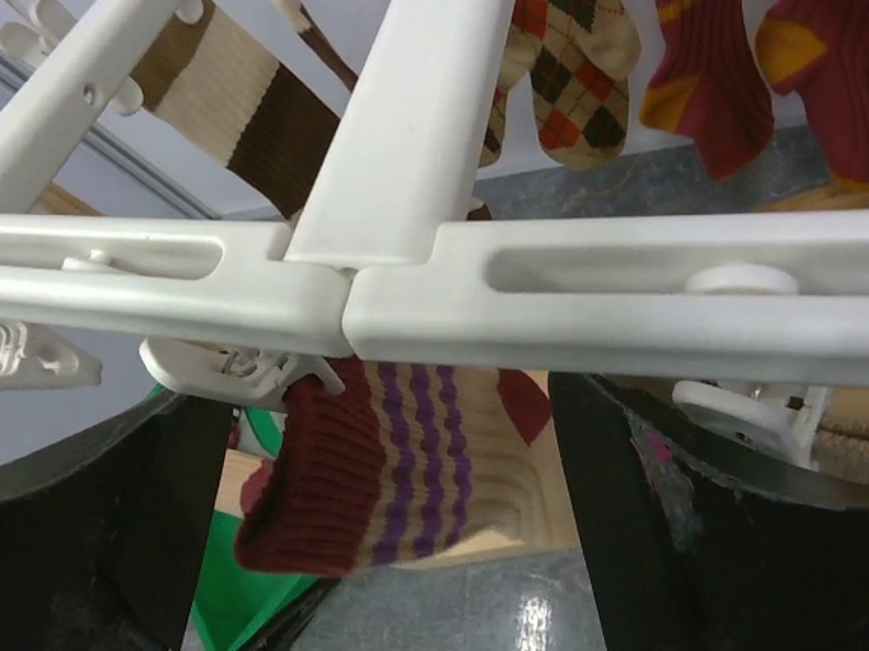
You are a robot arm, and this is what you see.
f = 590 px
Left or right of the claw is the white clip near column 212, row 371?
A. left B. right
A.

